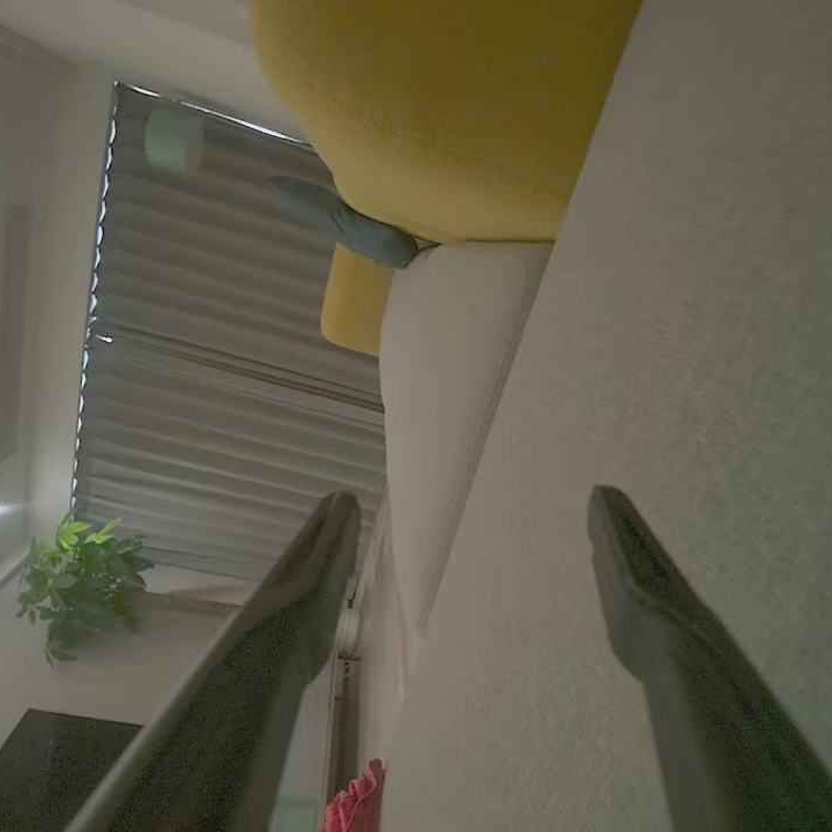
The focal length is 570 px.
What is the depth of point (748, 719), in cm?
6.4
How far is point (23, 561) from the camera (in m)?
3.71
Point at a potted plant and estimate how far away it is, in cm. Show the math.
Location: (79, 584)
Endpoints: (54, 541), (115, 631)
Span in pixels = sqrt((115 - 54)**2 + (631 - 541)**2) = 109 px
Actual span ~ 62.5 cm
Distance from the camera = focal length * actual span / span in pixels = 570 * 62.5 / 109 = 326.8 cm
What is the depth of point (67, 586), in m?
3.09
